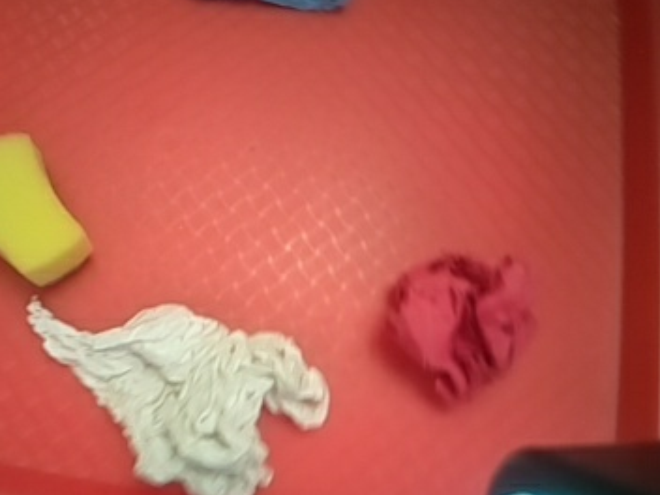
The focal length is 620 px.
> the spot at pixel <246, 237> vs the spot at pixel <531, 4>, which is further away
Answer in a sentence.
Seen from the camera, of the spot at pixel <246, 237> and the spot at pixel <531, 4> the further one is the spot at pixel <531, 4>.
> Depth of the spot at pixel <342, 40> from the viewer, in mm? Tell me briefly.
The spot at pixel <342, 40> sits 280 mm from the camera.
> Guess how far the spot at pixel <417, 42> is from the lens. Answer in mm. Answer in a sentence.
In this image, the depth of the spot at pixel <417, 42> is roughly 286 mm.
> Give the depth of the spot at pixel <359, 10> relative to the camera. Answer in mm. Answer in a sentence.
The estimated depth of the spot at pixel <359, 10> from the camera is 285 mm.
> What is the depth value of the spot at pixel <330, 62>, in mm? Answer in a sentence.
From the look of it, the spot at pixel <330, 62> is 276 mm from the camera.
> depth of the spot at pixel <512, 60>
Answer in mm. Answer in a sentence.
The distance from the camera to the spot at pixel <512, 60> is 292 mm.
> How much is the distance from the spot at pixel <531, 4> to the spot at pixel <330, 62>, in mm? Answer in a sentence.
A straight line from the spot at pixel <531, 4> to the spot at pixel <330, 62> would be 101 mm long.
